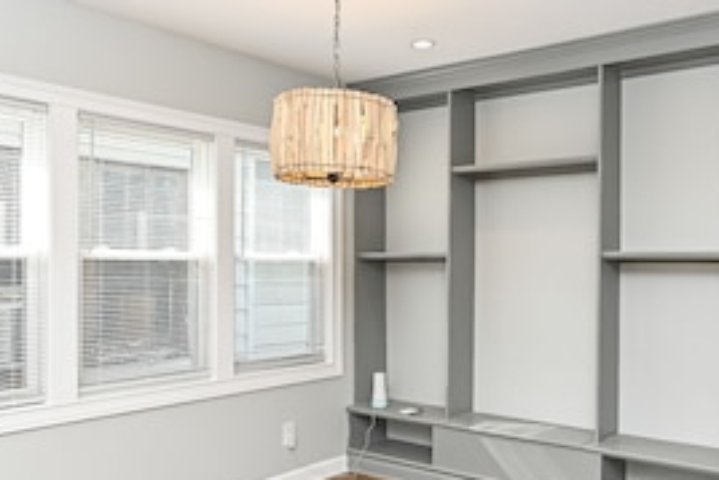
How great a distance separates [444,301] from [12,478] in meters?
2.69

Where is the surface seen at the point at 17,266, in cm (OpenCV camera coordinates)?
(-149, 13, 342)

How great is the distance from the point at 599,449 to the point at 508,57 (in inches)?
88.0

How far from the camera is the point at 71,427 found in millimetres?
3550

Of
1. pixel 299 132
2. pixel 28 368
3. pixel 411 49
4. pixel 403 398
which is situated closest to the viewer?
pixel 299 132

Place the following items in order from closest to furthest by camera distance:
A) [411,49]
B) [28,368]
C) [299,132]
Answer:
[299,132] < [28,368] < [411,49]

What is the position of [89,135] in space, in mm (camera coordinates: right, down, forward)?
(-1254, -483, 3675)

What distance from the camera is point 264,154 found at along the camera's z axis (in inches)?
178

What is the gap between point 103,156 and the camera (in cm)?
373

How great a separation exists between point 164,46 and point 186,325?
57.4 inches

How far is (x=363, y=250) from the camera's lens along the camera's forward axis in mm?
5089

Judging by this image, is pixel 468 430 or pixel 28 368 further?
pixel 468 430

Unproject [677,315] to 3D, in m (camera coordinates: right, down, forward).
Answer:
(1.73, 0.41, 3.96)

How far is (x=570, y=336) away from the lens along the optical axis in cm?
436

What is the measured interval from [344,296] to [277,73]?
1470 mm

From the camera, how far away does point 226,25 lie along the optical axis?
3890 millimetres

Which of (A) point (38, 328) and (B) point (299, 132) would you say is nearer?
(B) point (299, 132)

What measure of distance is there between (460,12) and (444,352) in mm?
2244

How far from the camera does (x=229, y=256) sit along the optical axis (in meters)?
4.26

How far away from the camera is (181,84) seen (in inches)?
160

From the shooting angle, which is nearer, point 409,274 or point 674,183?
point 674,183

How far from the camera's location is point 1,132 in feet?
11.1

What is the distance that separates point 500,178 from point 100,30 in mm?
2392
